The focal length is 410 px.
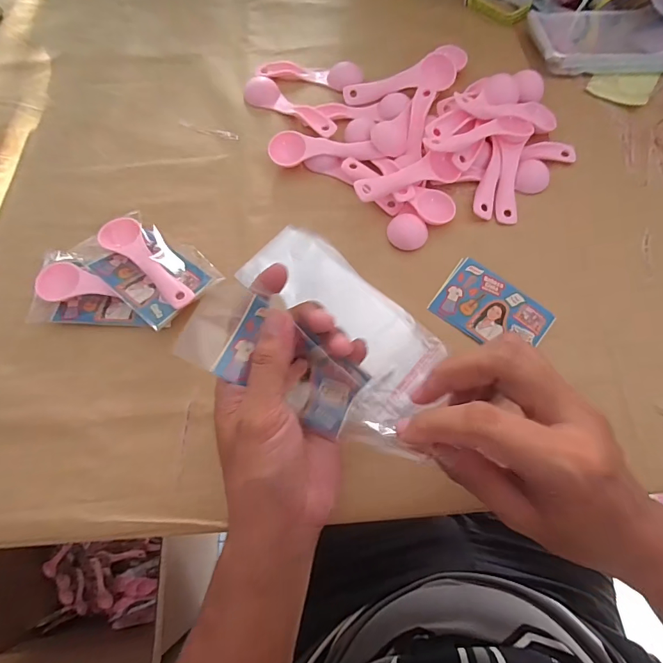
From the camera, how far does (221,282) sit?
0.356 m

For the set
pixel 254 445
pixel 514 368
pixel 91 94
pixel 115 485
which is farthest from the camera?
pixel 91 94

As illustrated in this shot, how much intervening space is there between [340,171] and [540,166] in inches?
7.48

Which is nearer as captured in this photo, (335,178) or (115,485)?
(115,485)

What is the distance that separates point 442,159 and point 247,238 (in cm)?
19.2

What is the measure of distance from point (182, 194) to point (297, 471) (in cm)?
28.9

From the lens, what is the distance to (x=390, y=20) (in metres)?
0.463

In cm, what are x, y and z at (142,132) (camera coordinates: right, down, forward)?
(-19.2, -20.4, 42.1)

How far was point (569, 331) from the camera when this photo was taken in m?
0.337

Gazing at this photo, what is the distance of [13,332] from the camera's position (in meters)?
0.356

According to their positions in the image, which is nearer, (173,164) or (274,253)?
(274,253)

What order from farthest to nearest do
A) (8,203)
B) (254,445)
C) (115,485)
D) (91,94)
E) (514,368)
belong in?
1. (91,94)
2. (8,203)
3. (115,485)
4. (254,445)
5. (514,368)

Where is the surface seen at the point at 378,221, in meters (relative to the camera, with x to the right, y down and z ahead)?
(0.044, -0.101, 0.371)

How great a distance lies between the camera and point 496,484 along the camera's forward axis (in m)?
0.212

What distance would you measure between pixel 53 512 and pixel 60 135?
358mm

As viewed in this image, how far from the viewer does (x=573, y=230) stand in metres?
0.364

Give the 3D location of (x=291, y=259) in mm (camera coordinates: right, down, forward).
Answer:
(-35, -65, 365)

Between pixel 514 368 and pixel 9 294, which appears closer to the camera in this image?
pixel 514 368

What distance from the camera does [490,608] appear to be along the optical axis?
1.183ft

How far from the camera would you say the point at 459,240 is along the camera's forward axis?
36.5 centimetres

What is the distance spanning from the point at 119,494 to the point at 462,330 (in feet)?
0.964

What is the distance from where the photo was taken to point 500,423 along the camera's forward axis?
0.187 metres

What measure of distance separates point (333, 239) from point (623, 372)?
0.266 metres
